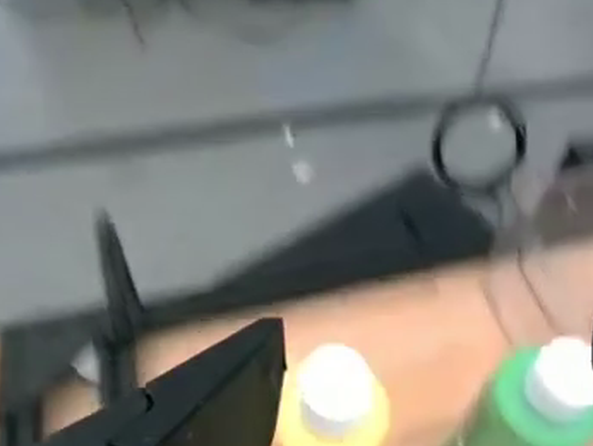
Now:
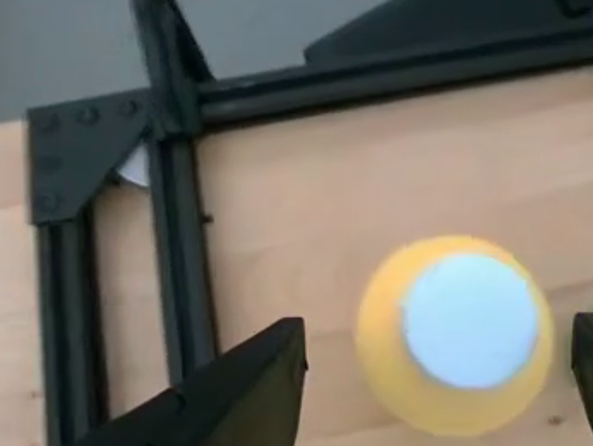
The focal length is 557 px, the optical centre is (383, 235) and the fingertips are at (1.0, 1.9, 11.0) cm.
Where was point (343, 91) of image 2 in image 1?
[251, 297]
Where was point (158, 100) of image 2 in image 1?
[110, 311]
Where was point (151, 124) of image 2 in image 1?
[102, 329]
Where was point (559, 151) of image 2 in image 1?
[410, 334]
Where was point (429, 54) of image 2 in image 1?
[311, 268]
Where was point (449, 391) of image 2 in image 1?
[331, 426]
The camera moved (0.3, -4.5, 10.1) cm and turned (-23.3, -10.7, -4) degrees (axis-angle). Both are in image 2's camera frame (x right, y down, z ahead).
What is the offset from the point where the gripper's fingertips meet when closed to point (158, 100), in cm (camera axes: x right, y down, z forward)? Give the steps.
Same point in image 1: (110, 311)
Lens distortion: small
Corrected for the turn = (110, 311) rotated by (23.3, 10.7, 4) degrees = (227, 67)
Disparity in x = 227 - 158 = 69 px
Pixels from centre = 227 - 383 = -156 px
Depth = (focal length * move right - pixels from centre * move ahead) / disparity = (557 * 0.3 - (-156) * 10.1) / 69 = (167.1 - (-1575.6)) / 69 = 1742.7 / 69 = 25.3 cm
Right of the camera = (x - centre x) * depth / focal length = (158 - 383) * 25.3 / 557 = -10.2 cm
Down from the camera = (y - centre y) * depth / focal length = (100 - 235) * 25.3 / 557 = -6.1 cm
Offset = (right, down, depth) - fingertips = (-10.2, -6.1, 25.3) - (1.0, 1.9, 11.0) = (-11.2, -8.0, 14.3) cm
Is that point where the fingertips would close? no
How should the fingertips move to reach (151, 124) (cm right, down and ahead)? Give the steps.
Same point in image 1: (102, 329)
Lens distortion: small
Corrected for the turn = (102, 329) rotated by (23.3, 10.7, 4) degrees = (221, 84)
Disparity in x = 221 - 151 = 70 px
Pixels from centre = 221 - 383 = -162 px
Depth = (focal length * move right - pixels from centre * move ahead) / disparity = (557 * 0.3 - (-162) * 10.1) / 70 = (167.1 - (-1636.2)) / 70 = 1803.3 / 70 = 25.8 cm
Right of the camera = (x - centre x) * depth / focal length = (151 - 383) * 25.8 / 557 = -10.7 cm
Down from the camera = (y - centre y) * depth / focal length = (124 - 235) * 25.8 / 557 = -5.1 cm
Offset = (right, down, depth) - fingertips = (-10.7, -5.1, 25.8) - (1.0, 1.9, 11.0) = (-11.7, -7.0, 14.8) cm
Is that point where the fingertips would close? no
